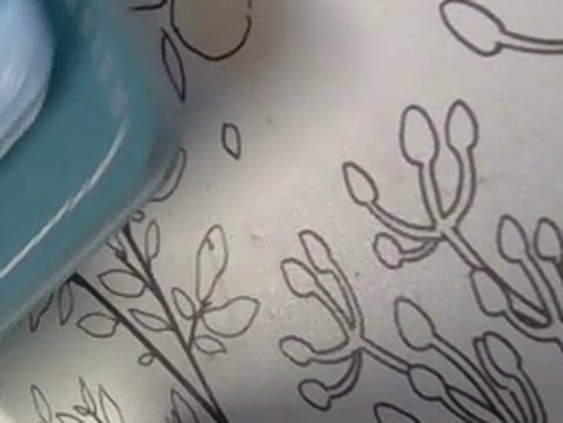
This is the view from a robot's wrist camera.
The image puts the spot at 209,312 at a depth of 3.6 in.
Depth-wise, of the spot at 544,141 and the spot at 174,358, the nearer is the spot at 544,141.
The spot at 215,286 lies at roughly 3.5 in from the camera.
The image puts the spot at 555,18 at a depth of 2.7 in.
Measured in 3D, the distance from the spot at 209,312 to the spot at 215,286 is 0.1 in.
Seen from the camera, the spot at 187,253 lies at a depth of 3.6 in.
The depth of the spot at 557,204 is 2.8 in.
